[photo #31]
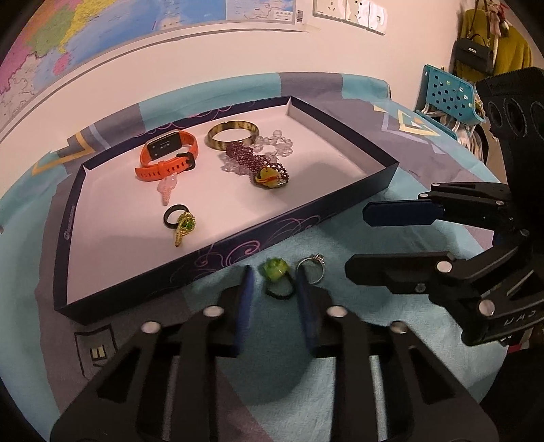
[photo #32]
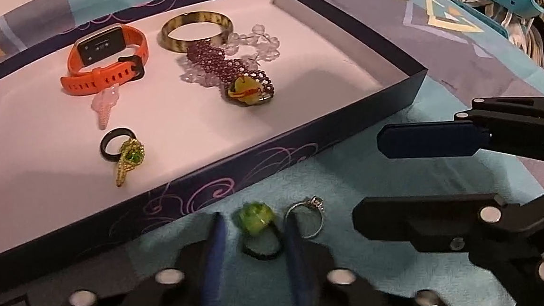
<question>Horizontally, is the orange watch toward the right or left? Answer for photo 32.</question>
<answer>Left</answer>
